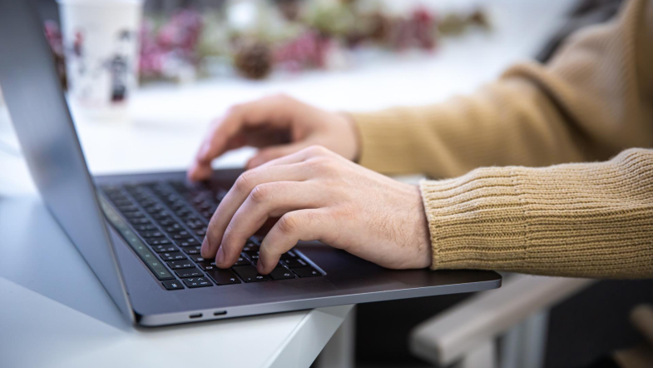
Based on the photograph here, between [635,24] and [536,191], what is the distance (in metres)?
0.53

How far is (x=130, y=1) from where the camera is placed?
0.85 m

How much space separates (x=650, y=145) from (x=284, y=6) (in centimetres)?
112

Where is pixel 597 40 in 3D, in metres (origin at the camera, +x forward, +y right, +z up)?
(0.88, 0.44, 0.23)

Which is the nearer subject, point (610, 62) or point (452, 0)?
point (610, 62)

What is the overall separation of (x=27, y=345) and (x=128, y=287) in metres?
0.07

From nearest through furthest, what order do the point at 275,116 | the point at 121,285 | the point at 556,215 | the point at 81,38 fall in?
the point at 121,285, the point at 556,215, the point at 275,116, the point at 81,38

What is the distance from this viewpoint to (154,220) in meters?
0.52

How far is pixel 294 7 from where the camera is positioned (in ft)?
5.29

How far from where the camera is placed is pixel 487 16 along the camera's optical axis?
173 cm

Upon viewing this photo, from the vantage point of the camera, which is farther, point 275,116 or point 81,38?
point 81,38

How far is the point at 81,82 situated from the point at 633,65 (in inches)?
33.4

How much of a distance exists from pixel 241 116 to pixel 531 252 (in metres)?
0.39

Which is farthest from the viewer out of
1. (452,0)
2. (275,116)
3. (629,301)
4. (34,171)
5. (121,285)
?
(452,0)

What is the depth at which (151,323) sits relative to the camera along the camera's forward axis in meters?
0.33

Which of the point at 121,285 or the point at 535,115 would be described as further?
the point at 535,115

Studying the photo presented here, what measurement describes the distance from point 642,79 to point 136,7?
0.79m

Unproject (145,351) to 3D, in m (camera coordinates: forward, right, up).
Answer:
(0.31, -0.10, -0.10)

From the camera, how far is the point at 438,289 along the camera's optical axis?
397 mm

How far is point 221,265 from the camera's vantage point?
15.8 inches

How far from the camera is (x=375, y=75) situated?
4.48ft

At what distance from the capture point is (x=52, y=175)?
440 mm

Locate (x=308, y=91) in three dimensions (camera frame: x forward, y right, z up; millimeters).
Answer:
(1191, -40, 202)
